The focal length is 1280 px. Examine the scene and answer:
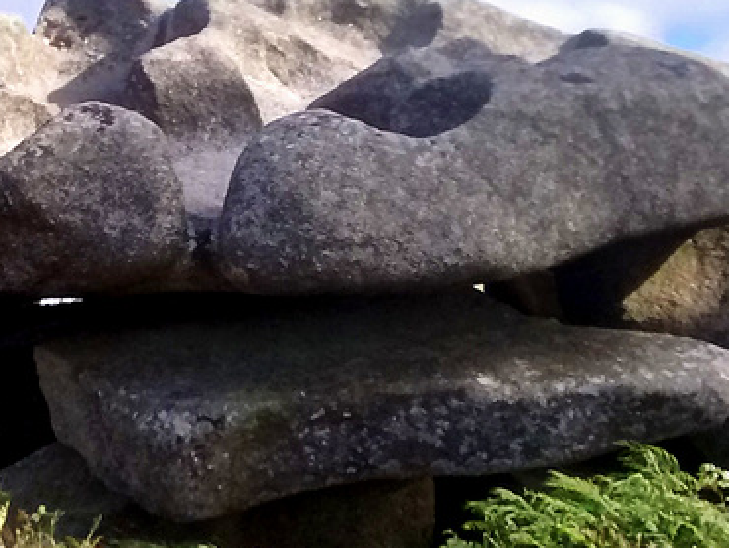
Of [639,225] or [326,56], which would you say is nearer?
[639,225]

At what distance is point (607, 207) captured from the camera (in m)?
5.82

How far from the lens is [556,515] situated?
15.7ft

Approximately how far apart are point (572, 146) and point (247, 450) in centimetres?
199

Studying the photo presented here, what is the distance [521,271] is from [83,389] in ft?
6.68

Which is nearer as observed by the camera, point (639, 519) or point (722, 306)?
point (639, 519)

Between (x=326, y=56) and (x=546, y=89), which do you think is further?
(x=326, y=56)

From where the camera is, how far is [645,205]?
19.3 feet

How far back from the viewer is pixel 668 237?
21.7 ft

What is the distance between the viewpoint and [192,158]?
6657 mm

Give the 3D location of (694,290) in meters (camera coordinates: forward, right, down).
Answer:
(6.92, 1.75, 0.09)

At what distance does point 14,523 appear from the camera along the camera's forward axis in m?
5.55

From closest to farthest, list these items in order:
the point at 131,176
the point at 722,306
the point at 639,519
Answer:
the point at 639,519, the point at 131,176, the point at 722,306

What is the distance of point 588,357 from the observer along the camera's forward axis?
5.93 m

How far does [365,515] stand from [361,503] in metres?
0.06

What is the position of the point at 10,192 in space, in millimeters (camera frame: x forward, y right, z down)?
(5395, -1500, -348)

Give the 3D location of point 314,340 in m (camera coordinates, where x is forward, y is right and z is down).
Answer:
(5.93, -0.23, 0.31)

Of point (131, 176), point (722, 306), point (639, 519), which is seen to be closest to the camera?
point (639, 519)

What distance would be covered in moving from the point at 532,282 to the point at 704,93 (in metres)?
1.31

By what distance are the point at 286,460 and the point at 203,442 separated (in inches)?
15.2

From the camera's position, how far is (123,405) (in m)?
5.52

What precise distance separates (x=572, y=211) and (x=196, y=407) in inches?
73.1

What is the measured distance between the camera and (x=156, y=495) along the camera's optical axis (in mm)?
5344
